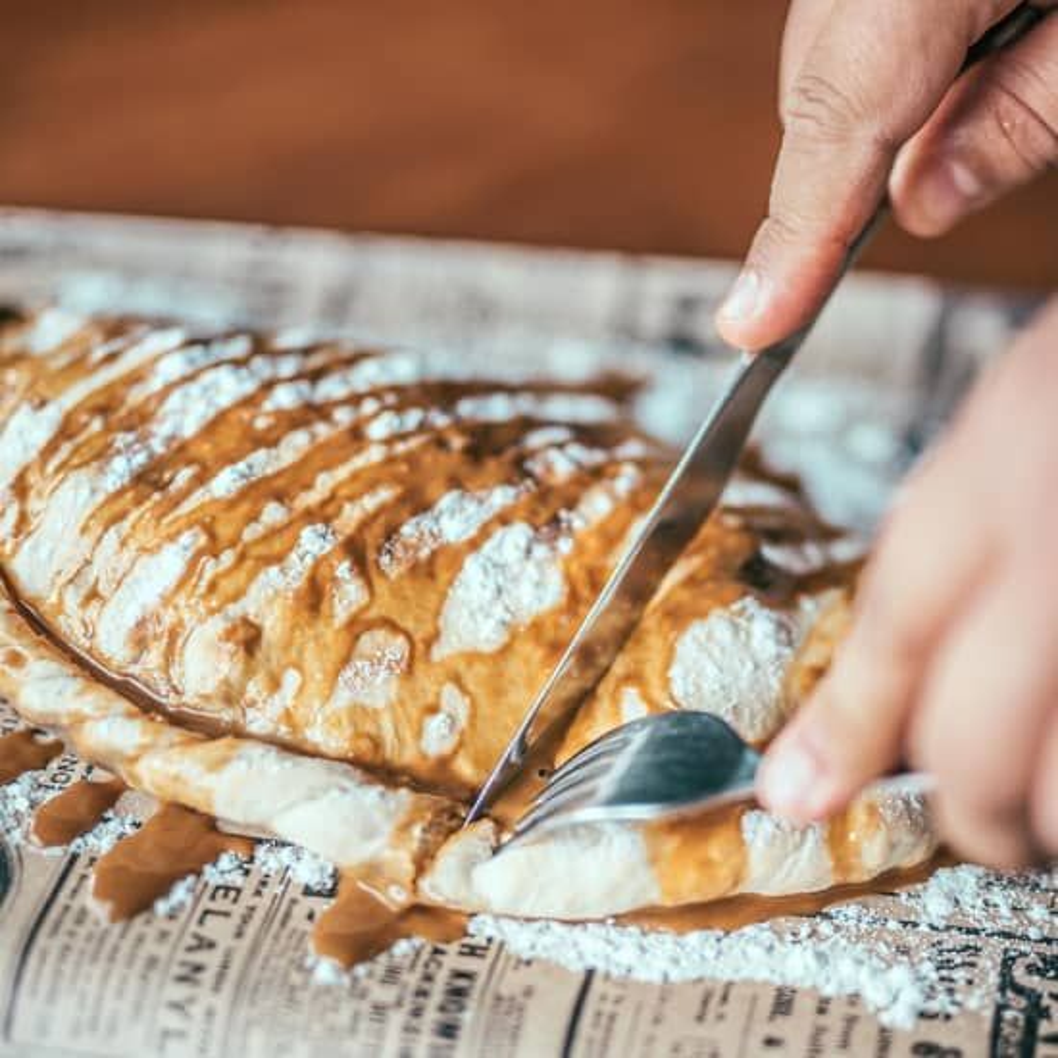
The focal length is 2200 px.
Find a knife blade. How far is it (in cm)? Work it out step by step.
Pixel: (647, 556)
Endpoints: (470, 822), (805, 329)
Span in pixels = √((805 − 470)² + (822 − 329)²) = 596 px
Real span ≈ 13.3 cm
Distance from the camera = focal length × real span / span in pixels = 2200 × 13.3 / 596 = 49.1 cm
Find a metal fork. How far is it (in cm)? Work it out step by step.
Pixel: (654, 774)
Endpoints: (539, 793), (924, 774)
Span in pixels = √((924 − 539)² + (793 − 774)²) = 385 px
Real span ≈ 7.5 cm
Distance from the camera = focal length × real span / span in pixels = 2200 × 7.5 / 385 = 42.9 cm
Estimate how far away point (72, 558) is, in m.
0.510
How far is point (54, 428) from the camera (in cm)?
53.1
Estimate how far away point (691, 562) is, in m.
0.504
